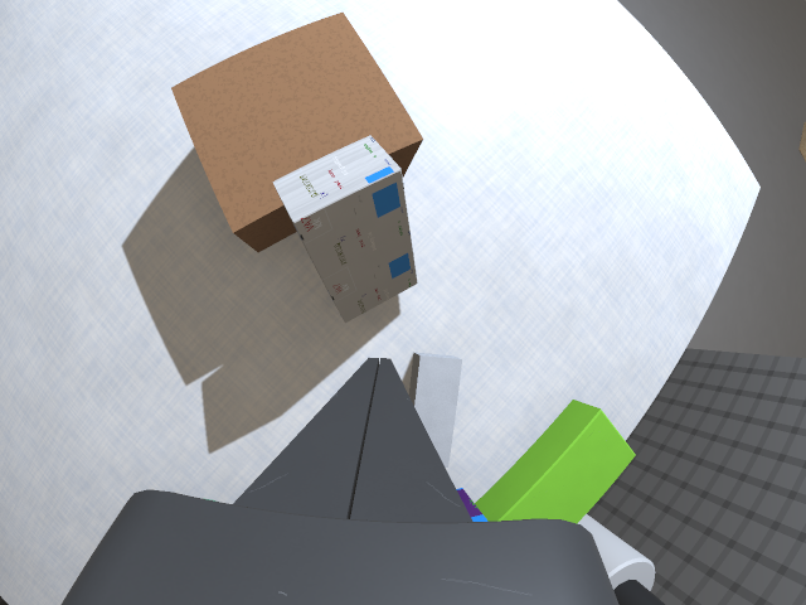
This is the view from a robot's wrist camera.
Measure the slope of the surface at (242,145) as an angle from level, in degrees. 0
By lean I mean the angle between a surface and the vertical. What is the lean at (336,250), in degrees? 31
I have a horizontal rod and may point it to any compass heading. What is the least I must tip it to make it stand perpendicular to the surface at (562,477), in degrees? 90
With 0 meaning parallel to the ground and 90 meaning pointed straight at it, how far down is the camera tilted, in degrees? 80
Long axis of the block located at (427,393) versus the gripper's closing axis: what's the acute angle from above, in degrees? 86
